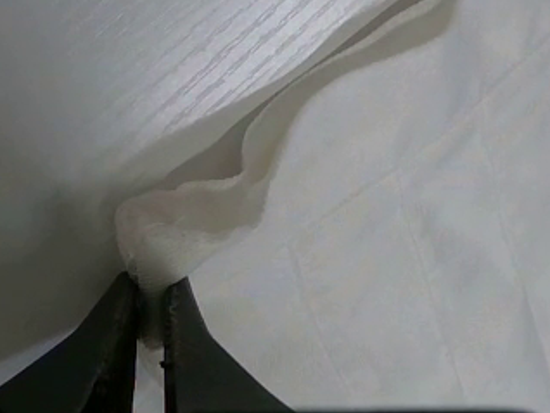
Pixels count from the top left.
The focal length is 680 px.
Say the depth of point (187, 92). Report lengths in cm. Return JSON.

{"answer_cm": 14.0}

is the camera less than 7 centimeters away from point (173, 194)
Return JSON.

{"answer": false}

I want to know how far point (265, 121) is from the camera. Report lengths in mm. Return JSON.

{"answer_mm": 156}

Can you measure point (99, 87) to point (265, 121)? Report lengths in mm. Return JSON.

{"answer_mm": 43}

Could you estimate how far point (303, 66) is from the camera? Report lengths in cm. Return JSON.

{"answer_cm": 15.9}

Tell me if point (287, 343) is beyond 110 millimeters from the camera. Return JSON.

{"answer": true}

